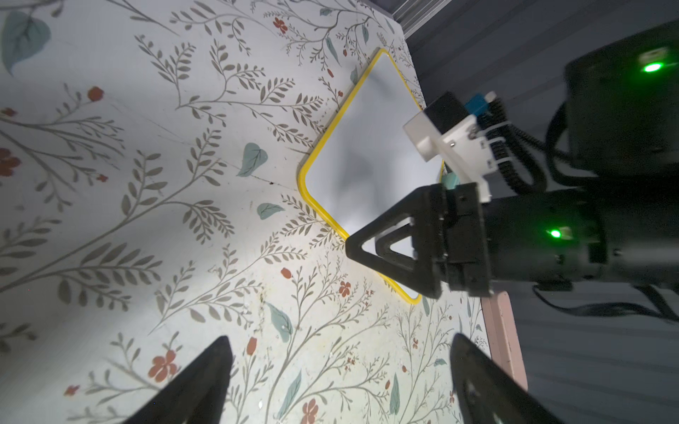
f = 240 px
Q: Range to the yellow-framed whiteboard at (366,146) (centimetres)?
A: Roughly 29 cm from the viewpoint.
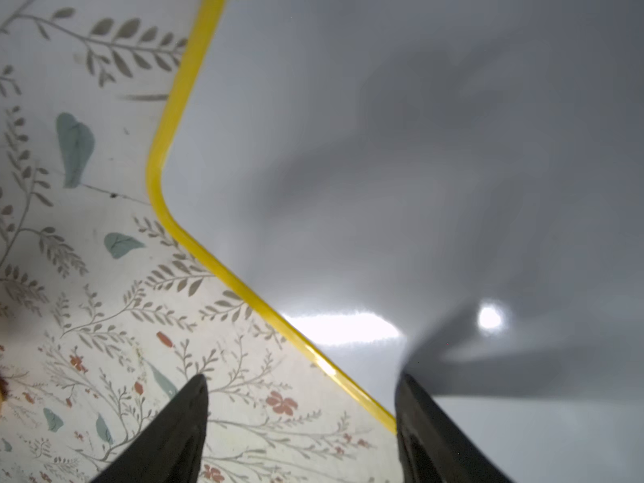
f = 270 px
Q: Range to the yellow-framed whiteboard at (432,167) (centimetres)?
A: Roughly 7 cm from the viewpoint.
